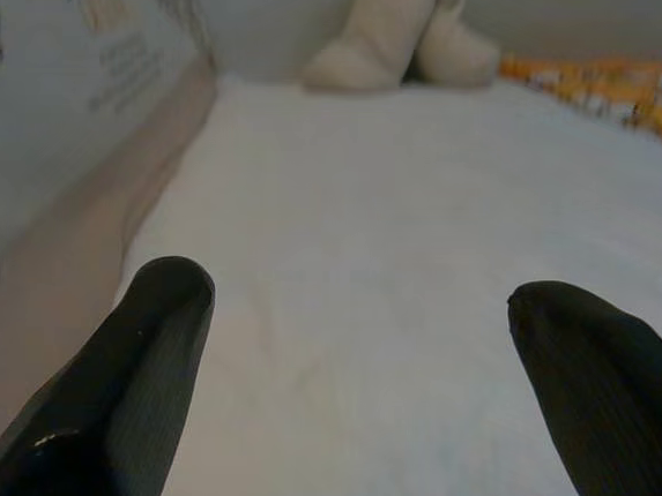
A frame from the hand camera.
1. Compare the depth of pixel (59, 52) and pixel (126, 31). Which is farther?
pixel (126, 31)
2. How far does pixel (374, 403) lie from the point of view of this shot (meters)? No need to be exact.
0.32m
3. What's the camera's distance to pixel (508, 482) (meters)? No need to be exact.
0.28m
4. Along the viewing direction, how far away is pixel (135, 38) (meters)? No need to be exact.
0.73m
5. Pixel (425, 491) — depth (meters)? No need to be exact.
0.28m
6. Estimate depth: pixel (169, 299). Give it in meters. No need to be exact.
0.08m
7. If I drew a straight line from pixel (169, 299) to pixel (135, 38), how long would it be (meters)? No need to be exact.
0.77m
